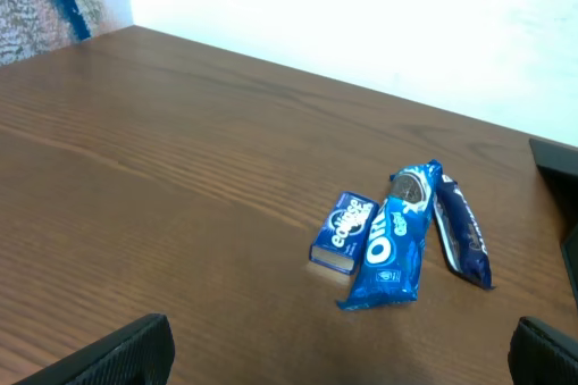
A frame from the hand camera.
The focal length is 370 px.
### Pushing it away from the image centre, which direction does the blue Oreo packet at (385, 285) go: left or right?
1. left
2. right
2.

### If an object sitting exactly at the photo's centre swapped places with the blue Oreo packet at (385, 285), which way would that object move, left or right?
1. left
2. right
2.

